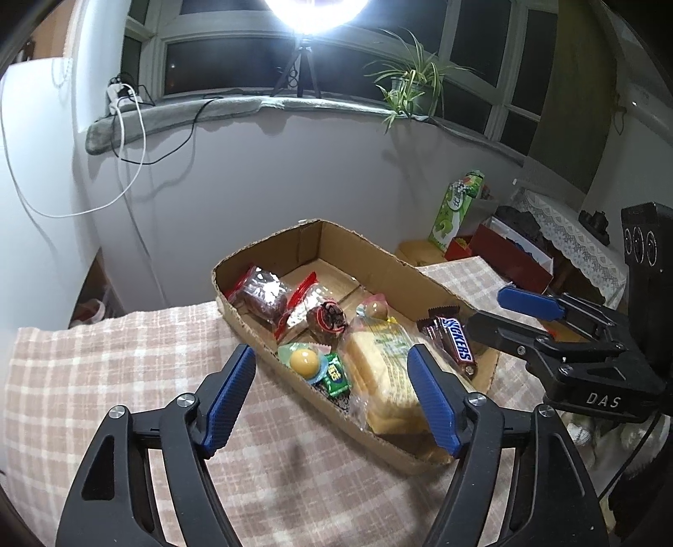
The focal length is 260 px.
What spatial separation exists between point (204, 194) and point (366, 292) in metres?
0.455

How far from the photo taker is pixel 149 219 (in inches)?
19.84

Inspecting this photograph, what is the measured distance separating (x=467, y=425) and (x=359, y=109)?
0.645 m

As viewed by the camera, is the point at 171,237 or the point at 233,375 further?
the point at 171,237

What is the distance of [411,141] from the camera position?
2.059 ft

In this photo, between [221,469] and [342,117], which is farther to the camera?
[342,117]

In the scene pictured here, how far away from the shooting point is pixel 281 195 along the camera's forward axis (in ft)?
2.000

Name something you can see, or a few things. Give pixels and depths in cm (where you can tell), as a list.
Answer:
- round dark sweet [326,320]: 23.4 cm
- checked tablecloth [105,379]
- shallow cardboard box [391,261]: 28.0 cm
- egg-shaped treat [305,360]: 20.6 cm
- green packet [337,377]: 20.7 cm
- green carton [457,206]: 77.9 cm

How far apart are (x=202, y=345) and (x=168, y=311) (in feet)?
0.217

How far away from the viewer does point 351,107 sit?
1.682 ft

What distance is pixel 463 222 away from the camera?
777 millimetres

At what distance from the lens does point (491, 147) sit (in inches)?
28.54

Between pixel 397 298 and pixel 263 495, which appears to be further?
pixel 397 298

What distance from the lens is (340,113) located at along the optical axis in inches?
20.40

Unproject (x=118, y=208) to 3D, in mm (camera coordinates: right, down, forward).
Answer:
(-510, -171, 446)

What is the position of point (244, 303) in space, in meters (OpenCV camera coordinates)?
(-0.088, 0.023, 0.249)

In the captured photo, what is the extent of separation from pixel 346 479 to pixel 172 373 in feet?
0.583

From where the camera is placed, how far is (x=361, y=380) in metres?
0.160
